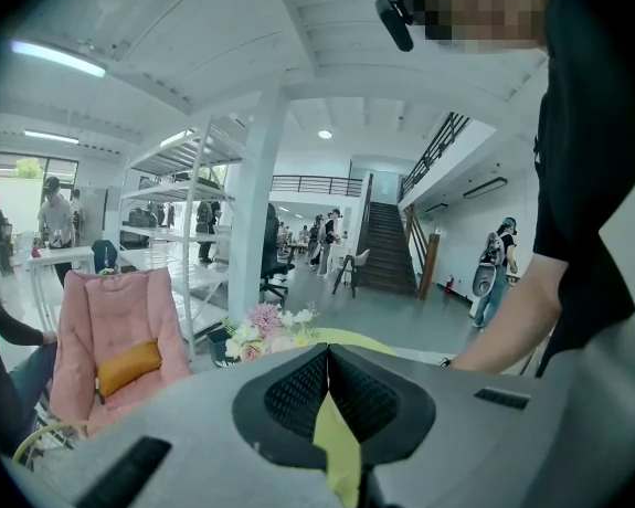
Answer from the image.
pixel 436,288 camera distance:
3.87 meters
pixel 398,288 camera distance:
3.16 meters
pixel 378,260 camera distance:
3.80 meters
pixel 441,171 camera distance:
2.50 meters
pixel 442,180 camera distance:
2.59 meters
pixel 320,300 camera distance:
2.37 meters
